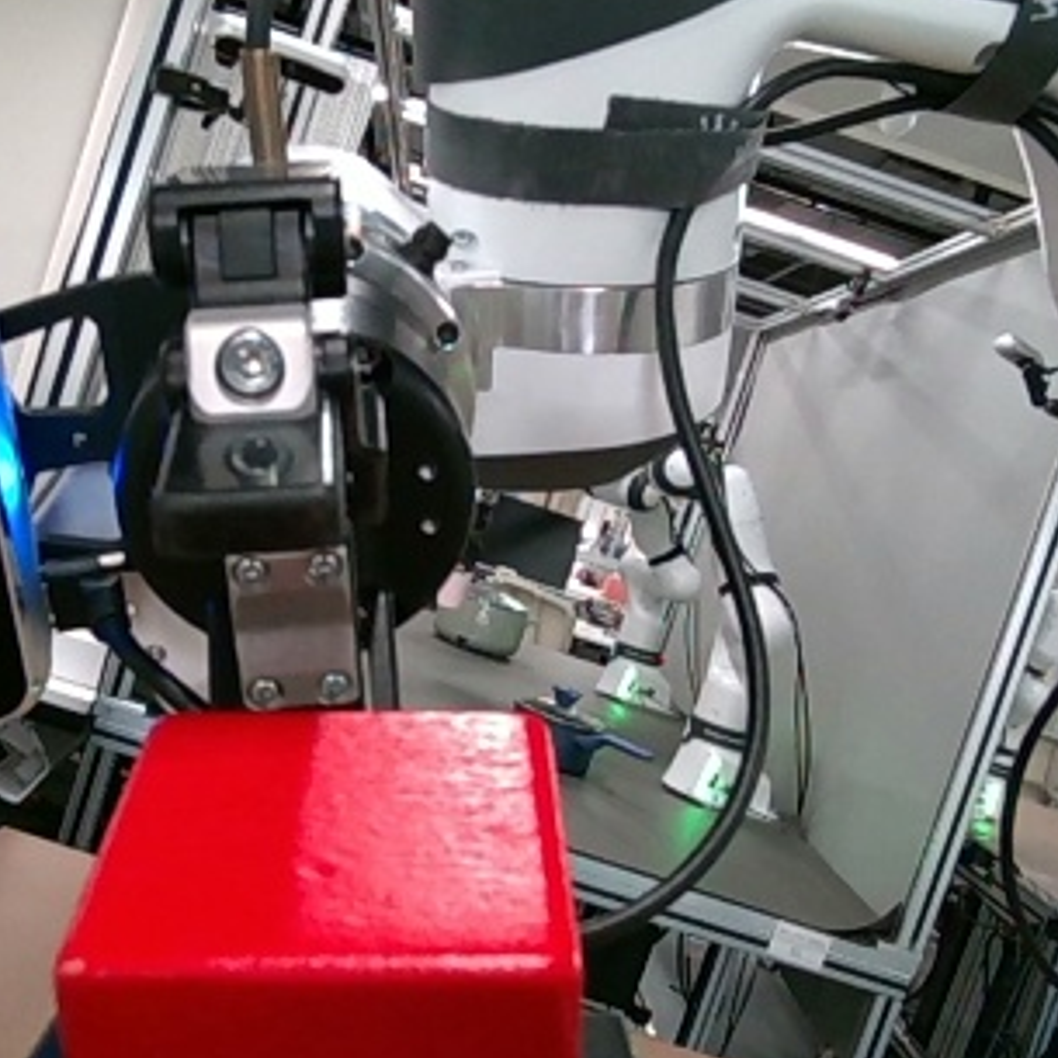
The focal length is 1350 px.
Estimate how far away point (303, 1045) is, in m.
0.124
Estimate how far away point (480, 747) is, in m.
0.155
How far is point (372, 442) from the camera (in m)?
0.221
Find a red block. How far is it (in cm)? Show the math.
Position in the image: (320, 955)
Opposite edges: (61, 1021), (577, 1016)
Size in pixels = √((577 − 61)² + (1021 − 1016)²) = 516 px
Physical size ≈ 4.8 cm
Distance from the camera = focal length × physical size ÷ size in pixels = 1350 × 4.8 ÷ 516 = 12.6 cm
